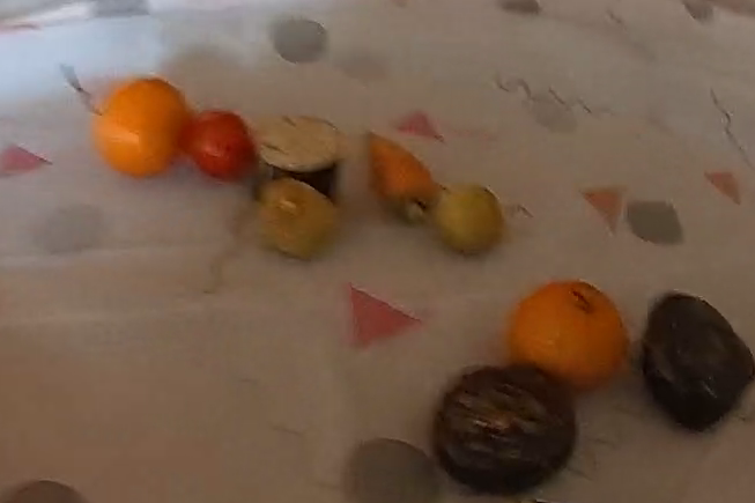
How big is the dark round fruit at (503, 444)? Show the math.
Real size ≈ 4.0 cm
Edge pixels: (503, 364), (503, 496)
Apparent size = 496 − 364 = 132 px
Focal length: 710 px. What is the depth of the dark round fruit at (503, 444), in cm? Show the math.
Distance = focal length × real size ÷ apparent size = 710 × 4.0 ÷ 132 = 21.5 cm
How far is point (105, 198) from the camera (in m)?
0.28
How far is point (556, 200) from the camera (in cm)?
30.4
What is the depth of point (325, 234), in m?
0.26
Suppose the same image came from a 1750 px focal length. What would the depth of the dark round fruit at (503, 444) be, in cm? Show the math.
Distance = focal length × real size ÷ apparent size = 1750 × 4.0 ÷ 132 = 53.0 cm
